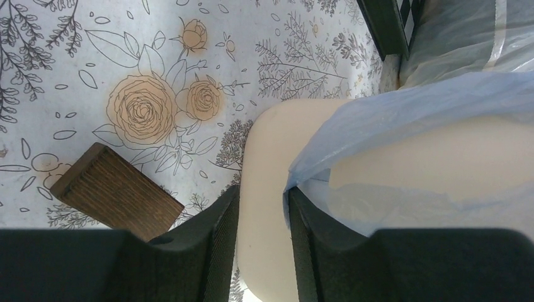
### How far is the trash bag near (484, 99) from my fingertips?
Looks like 111mm.

